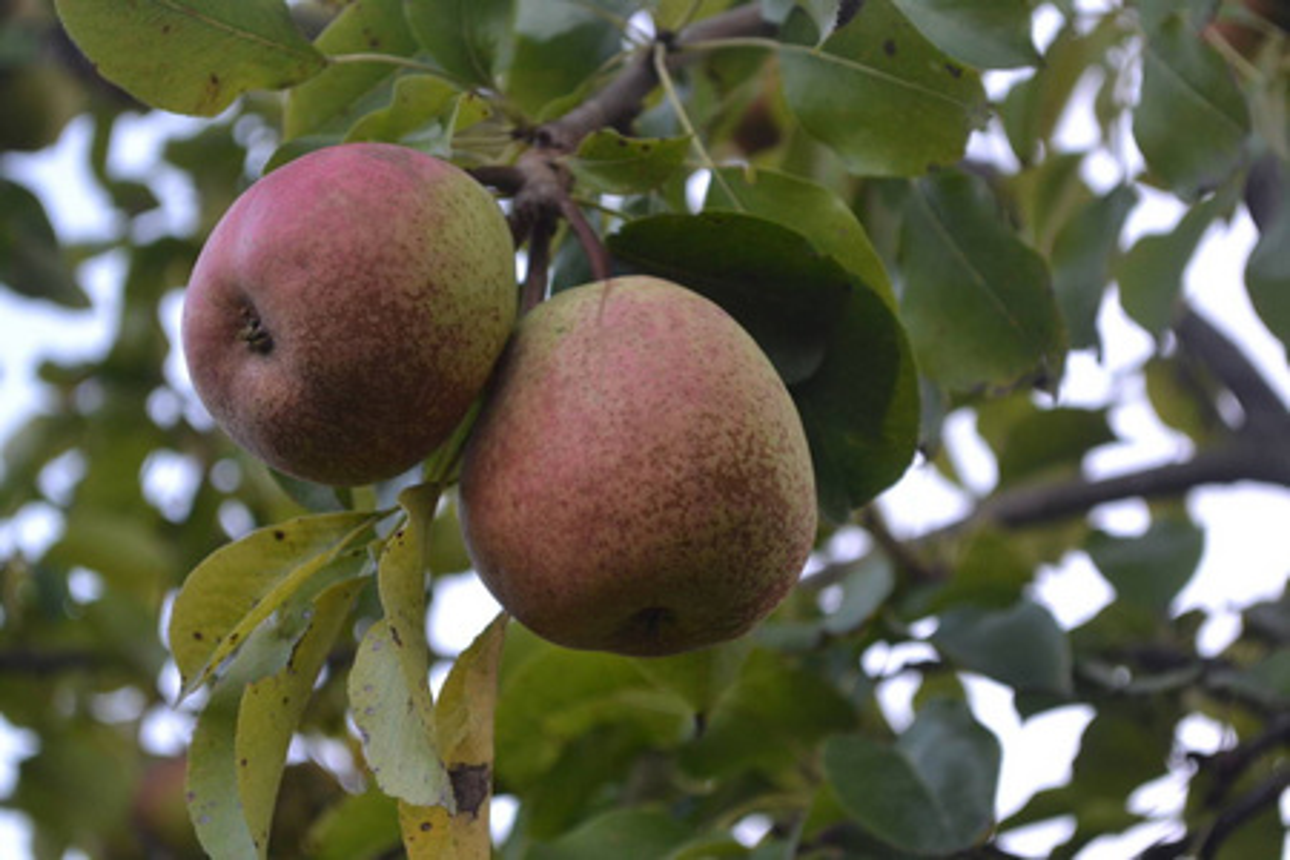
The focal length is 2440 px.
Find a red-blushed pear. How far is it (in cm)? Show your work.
Pixel: (637, 474)
Edge pixels: (603, 282), (669, 652)
Span in the image = √((669 - 603)² + (652 - 282)²) = 376 px
Physical span ≈ 7.0 cm
Depth = focal length × physical span / span in the image = 2440 × 7.0 / 376 = 45.4 cm
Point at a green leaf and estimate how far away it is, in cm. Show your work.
Pixel: (402, 669)
Edge pixels: (402, 801), (408, 488)
Span in the image = √((408 - 402)² + (801 - 488)²) = 313 px
Physical span ≈ 5.8 cm
Depth = focal length × physical span / span in the image = 2440 × 5.8 / 313 = 45.2 cm
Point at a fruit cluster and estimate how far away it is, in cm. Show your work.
Pixel: (563, 425)
Edge pixels: (219, 230), (798, 569)
Span in the image = √((798 - 219)² + (569 - 230)²) = 671 px
Physical span ≈ 12.6 cm
Depth = focal length × physical span / span in the image = 2440 × 12.6 / 671 = 45.8 cm
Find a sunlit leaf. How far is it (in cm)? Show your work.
Pixel: (256, 586)
Edge pixels: (170, 649), (376, 514)
Span in the image = √((376 - 170)² + (649 - 514)²) = 246 px
Physical span ≈ 5.0 cm
Depth = focal length × physical span / span in the image = 2440 × 5.0 / 246 = 49.6 cm
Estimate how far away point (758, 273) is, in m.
0.519
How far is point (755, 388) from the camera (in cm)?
46.3
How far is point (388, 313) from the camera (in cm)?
45.4
